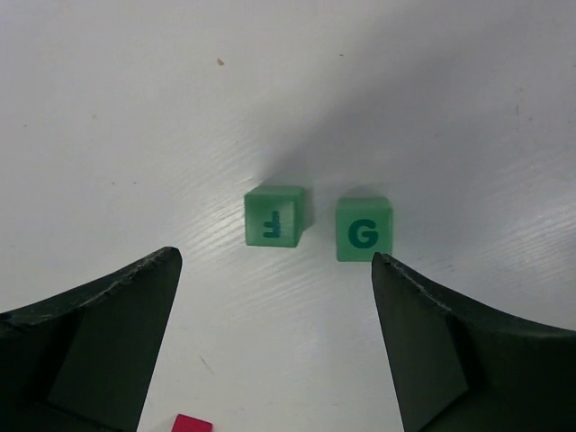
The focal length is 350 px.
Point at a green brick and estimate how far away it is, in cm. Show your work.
Pixel: (363, 218)
Endpoints: (364, 198), (364, 261)
Span in the image = 261 − 198 = 63 px
Actual span ≈ 3.5 cm
Depth = focal length × actual span ÷ span in the image = 350 × 3.5 ÷ 63 = 19.4 cm
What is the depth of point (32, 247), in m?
0.263
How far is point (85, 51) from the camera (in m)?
0.219
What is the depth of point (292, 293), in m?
0.235
